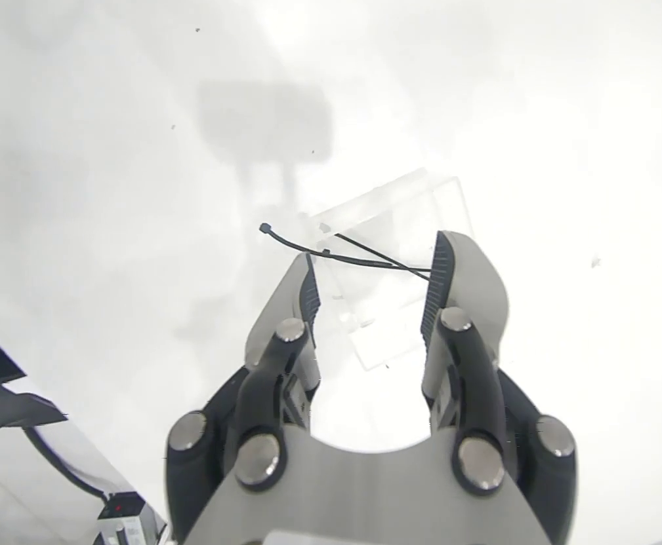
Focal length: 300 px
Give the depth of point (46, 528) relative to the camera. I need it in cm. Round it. 131
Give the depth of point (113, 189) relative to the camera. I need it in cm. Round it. 18
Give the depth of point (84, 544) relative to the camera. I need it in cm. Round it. 135
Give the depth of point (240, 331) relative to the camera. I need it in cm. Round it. 22
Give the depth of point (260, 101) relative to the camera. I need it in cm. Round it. 16
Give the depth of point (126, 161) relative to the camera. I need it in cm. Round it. 18
